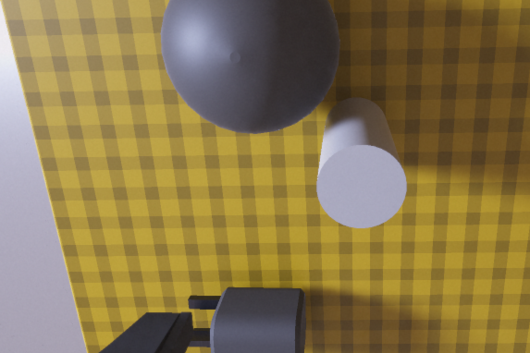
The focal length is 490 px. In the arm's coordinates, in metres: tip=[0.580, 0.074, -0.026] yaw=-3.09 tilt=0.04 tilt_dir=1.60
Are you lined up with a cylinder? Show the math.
Cylinder: at (359, 165)
Going straight down, the gripper lands at: (365, 198)
Offset right in the image ≈ -0.002 m
Offset up in the image ≈ 0.012 m
Image right, in the arm's axes = (cos(yaw), sin(yaw)) = (cos(-3.09), sin(-3.09)) = (-0.999, -0.052)
Image up, in the arm's axes = (-sin(yaw), cos(yaw)) = (0.052, -0.999)
Move = offset right * image right + offset up * image up = -0.002 * (-0.999, -0.052) + 0.012 * (0.052, -0.999) = (0.003, -0.012) m
Target = tip + move = (0.580, 0.074) + (0.003, -0.012) = (0.583, 0.062) m
Length of the move = sqrt(0.003^2 + (-0.012)^2) = 0.012 m
Lined up (within 0.02 m)? 0.012 < 0.02, so yes
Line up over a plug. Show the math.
Plug: at (253, 331)
Going straight down, the gripper lands at: (365, 198)
Offset right in the image ≈ -0.050 m
Offset up in the image ≈ -0.091 m
Image right, in the arm's axes = (cos(yaw), sin(yaw)) = (cos(-3.09), sin(-3.09)) = (-0.999, -0.052)
Image up, in the arm's axes = (-sin(yaw), cos(yaw)) = (0.052, -0.999)
Move = offset right * image right + offset up * image up = -0.050 * (-0.999, -0.052) + (-0.091) * (0.052, -0.999) = (0.045, 0.094) m
Target = tip + move = (0.580, 0.074) + (0.045, 0.094) = (0.625, 0.168) m
Length of the move = sqrt(0.045^2 + 0.094^2) = 0.104 m
Already lined up (within 0.02 m)? 0.104 >= 0.02, so no
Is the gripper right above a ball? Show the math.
Ball: at (250, 42)
Going straight down, the gripper lands at: (365, 198)
Offset right in the image ≈ -0.040 m
Offset up in the image ≈ 0.052 m
Image right, in the arm's axes = (cos(yaw), sin(yaw)) = (cos(-3.09), sin(-3.09)) = (-0.999, -0.052)
Image up, in the arm's axes = (-sin(yaw), cos(yaw)) = (0.052, -0.999)
Move = offset right * image right + offset up * image up = -0.040 * (-0.999, -0.052) + 0.052 * (0.052, -0.999) = (0.043, -0.050) m
Target = tip + move = (0.580, 0.074) + (0.043, -0.050) = (0.623, 0.024) m
Length of the move = sqrt(0.043^2 + (-0.050)^2) = 0.066 m
Lined up (within 0.02 m)? 0.066 >= 0.02, so no
